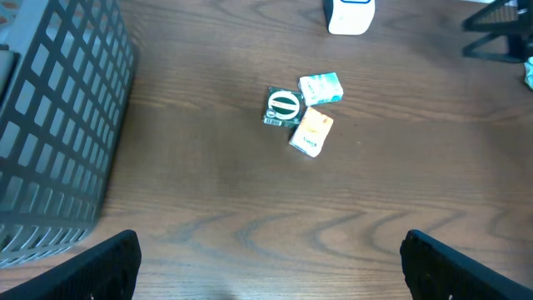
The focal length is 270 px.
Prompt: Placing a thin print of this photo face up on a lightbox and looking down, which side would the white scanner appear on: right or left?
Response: right

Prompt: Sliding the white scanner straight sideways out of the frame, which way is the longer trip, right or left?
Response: left

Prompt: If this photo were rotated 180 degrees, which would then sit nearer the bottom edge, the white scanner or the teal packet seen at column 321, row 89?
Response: the white scanner

